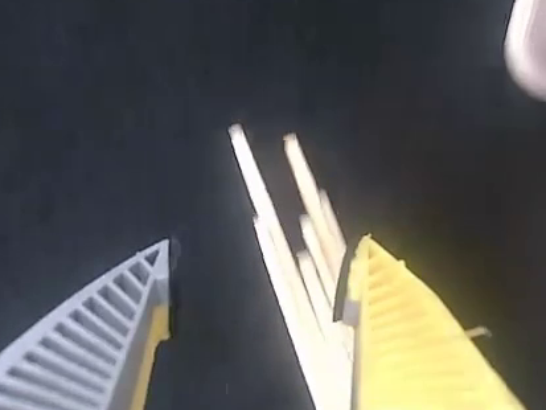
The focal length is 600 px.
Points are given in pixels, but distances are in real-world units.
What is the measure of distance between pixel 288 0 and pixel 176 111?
55 millimetres

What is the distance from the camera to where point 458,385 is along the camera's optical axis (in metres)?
0.091

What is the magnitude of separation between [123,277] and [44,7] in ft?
0.431

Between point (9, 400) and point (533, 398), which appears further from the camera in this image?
point (533, 398)

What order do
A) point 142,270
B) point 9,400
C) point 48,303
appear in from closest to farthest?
point 9,400 → point 142,270 → point 48,303

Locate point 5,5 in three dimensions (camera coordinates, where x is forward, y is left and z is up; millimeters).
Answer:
(203, 94, 70)

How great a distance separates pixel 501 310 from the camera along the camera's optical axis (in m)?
0.204

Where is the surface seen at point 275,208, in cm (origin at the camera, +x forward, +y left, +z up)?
(20.2, -0.1, -0.1)

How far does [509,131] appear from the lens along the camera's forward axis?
206mm

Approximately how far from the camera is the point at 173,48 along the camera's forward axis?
204 mm

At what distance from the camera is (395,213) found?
0.669ft

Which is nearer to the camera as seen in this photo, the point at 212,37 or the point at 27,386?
the point at 27,386

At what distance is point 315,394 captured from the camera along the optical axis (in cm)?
20.0

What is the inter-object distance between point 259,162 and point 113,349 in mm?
115

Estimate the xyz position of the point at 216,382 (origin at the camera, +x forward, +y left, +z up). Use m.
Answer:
(0.200, 0.019, -0.058)

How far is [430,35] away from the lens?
20.7 cm

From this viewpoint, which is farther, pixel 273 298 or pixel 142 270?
pixel 273 298

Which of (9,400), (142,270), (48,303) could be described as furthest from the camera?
(48,303)

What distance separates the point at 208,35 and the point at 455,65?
85 millimetres

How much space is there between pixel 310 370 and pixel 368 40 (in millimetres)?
112

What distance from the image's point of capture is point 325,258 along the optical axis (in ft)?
0.662

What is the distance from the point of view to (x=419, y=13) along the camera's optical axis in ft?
0.680

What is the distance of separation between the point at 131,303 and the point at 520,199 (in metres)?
0.147
